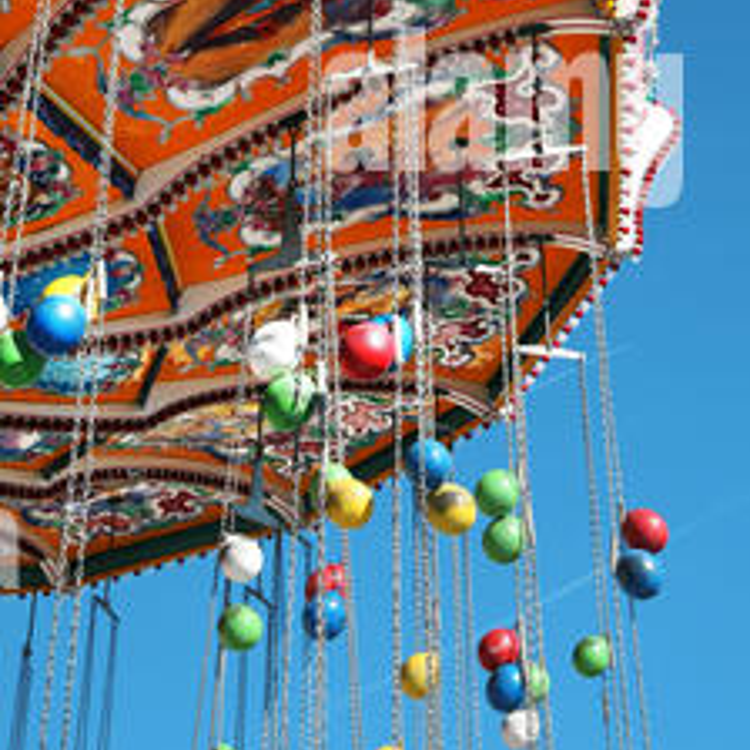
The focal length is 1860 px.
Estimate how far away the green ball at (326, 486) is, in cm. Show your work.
Endpoints: (342, 466), (309, 506)
Real size ≈ 22.1 cm
Apparent size = sqrt((342 - 309)^2 + (506 - 466)^2) = 52 px
Distance = focal length * real size / apparent size = 1860 * 22.1 / 52 = 790.5 cm
